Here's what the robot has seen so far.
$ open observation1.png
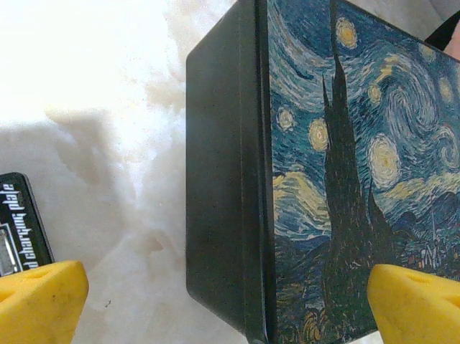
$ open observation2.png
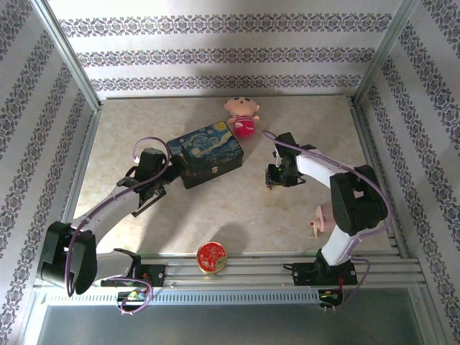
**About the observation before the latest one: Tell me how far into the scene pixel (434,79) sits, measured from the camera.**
0.197 meters

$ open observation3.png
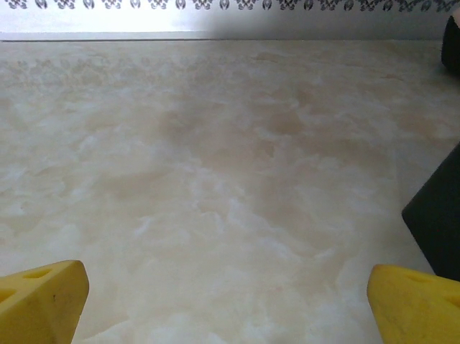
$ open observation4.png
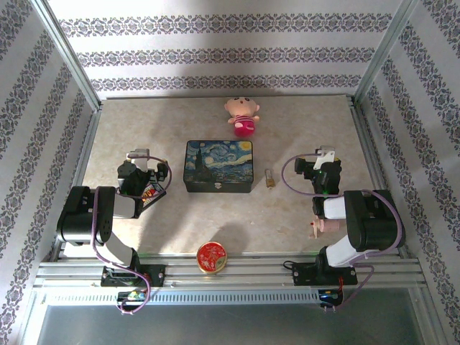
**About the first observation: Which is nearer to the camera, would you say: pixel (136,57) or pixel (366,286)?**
Pixel (366,286)

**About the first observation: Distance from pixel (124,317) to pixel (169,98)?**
0.138 meters

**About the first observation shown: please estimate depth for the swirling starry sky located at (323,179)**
0.134 meters

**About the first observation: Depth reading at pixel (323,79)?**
0.139 meters

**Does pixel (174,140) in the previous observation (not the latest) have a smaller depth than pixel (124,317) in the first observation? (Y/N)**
N

